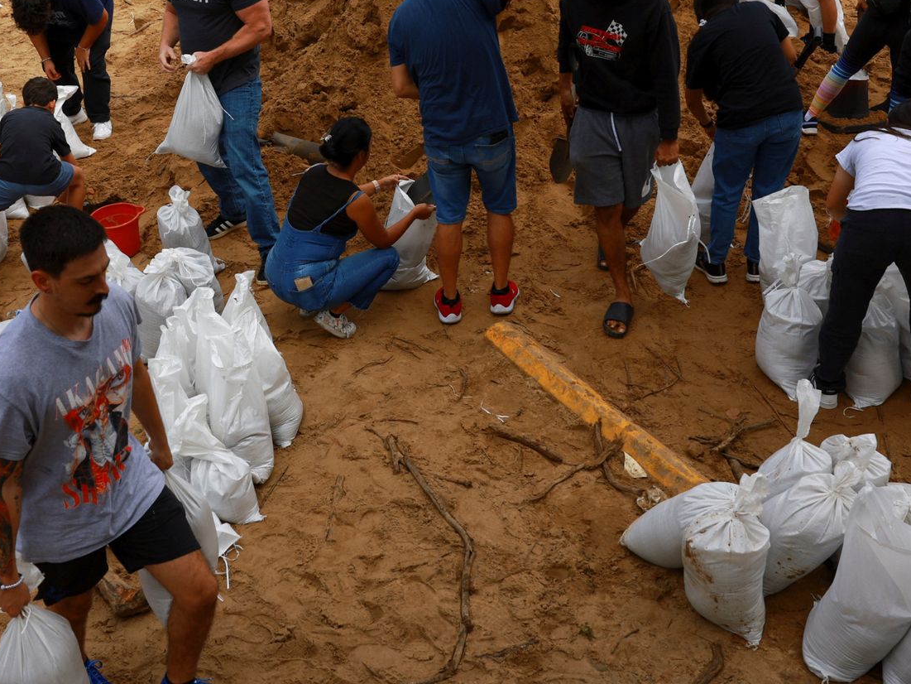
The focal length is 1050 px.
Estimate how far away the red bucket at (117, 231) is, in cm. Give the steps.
Edges: (131, 203), (131, 258)
True size ≈ 29.6 cm
Apparent size = 258 − 203 = 55 px
Distance from the camera = focal length × true size ÷ apparent size = 1050 × 29.6 ÷ 55 = 565.1 cm
